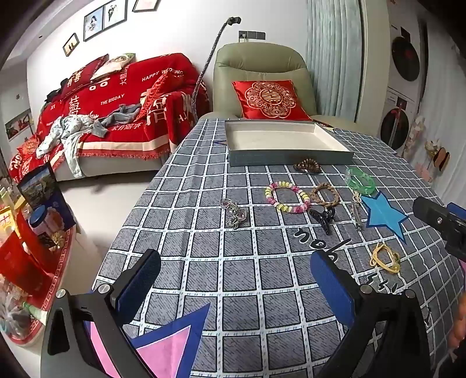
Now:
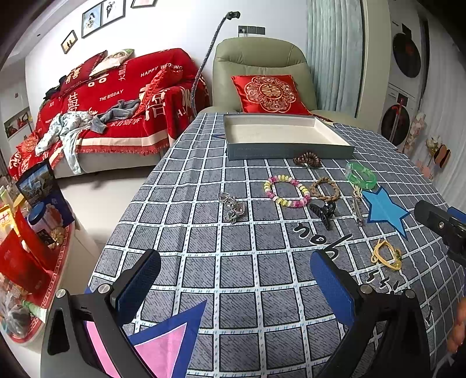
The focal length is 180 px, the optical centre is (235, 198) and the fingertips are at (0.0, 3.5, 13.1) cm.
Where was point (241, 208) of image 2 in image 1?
[243, 213]
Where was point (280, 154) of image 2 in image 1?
[280, 160]
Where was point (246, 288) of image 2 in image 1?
[248, 291]
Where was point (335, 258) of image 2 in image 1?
[335, 261]
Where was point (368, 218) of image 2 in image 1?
[367, 222]
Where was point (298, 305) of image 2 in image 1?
[298, 308]
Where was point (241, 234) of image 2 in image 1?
[243, 239]
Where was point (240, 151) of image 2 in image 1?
[242, 157]
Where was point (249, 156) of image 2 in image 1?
[250, 162]
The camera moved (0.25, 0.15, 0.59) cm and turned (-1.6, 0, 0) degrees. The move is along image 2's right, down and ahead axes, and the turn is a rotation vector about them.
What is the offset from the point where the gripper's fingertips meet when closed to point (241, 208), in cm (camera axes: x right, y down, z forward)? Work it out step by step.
Match in image 1: (243, 213)
Lens distortion: small
Without the rotation = (243, 213) rotated by (1.6, 0, 0) degrees = (243, 208)
Parallax in x = 243 − 241 = 2 px, too small to triangulate
Depth ≈ 23.9 cm
Right of the camera = (x − centre x) × depth / focal length = (241 − 235) × 23.9 / 180 = 0.8 cm
Down from the camera = (y − centre y) × depth / focal length = (208 − 198) × 23.9 / 180 = 1.3 cm
Offset = (right, down, depth) − fingertips = (0.8, 1.3, 23.9) − (0.0, 3.5, 13.1) = (0.8, -2.2, 10.8) cm
Between the fingers? no
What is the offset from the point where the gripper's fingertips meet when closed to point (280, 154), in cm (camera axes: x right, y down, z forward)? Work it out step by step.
Match in image 1: (280, 160)
Lens distortion: small
Without the rotation = (280, 160) rotated by (1.6, 0, 0) degrees = (280, 155)
Parallax in y = 155 − 154 = 1 px, too small to triangulate
Depth ≈ 33.3 cm
Right of the camera ≈ 8.7 cm
Down from the camera ≈ -8.6 cm
Offset = (right, down, depth) − fingertips = (8.7, -8.6, 33.3) − (0.0, 3.5, 13.1) = (8.7, -12.1, 20.2) cm
Between the fingers? no
